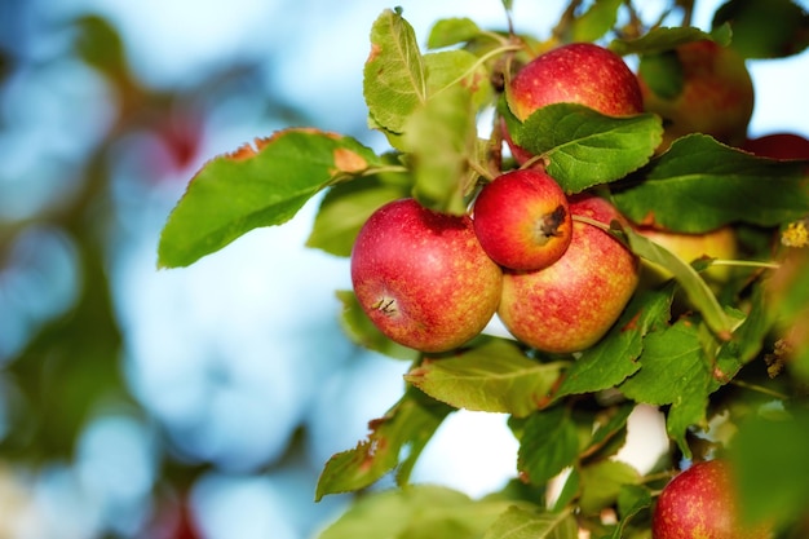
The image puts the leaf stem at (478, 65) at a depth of six hundred eighty-six millimetres.
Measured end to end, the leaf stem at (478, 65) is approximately forty-seven millimetres.
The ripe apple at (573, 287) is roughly sixty-seven millimetres across.
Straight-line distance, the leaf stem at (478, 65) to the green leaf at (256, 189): one hundred twenty-four millimetres.
